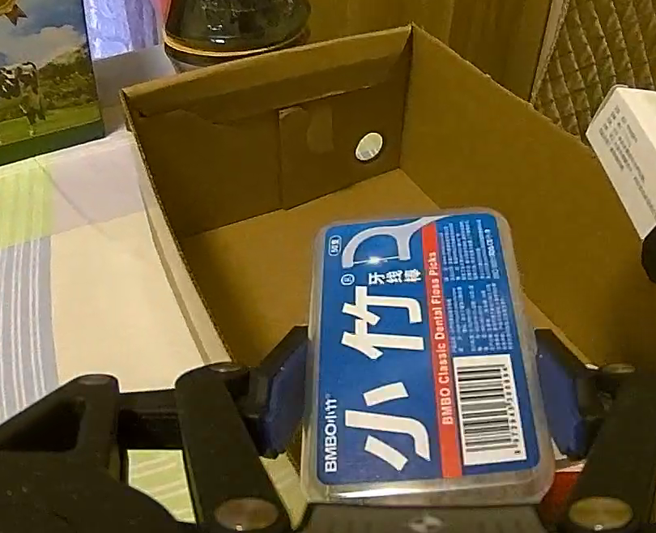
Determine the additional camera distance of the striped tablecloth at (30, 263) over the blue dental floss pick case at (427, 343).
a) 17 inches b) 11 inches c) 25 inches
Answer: b) 11 inches
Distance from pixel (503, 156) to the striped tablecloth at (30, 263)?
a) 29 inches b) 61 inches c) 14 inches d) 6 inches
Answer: c) 14 inches
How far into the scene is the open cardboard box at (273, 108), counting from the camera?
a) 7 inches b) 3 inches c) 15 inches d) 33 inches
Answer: c) 15 inches
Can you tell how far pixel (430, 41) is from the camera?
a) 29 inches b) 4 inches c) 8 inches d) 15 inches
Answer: d) 15 inches
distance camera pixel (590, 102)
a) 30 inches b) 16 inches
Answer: a) 30 inches
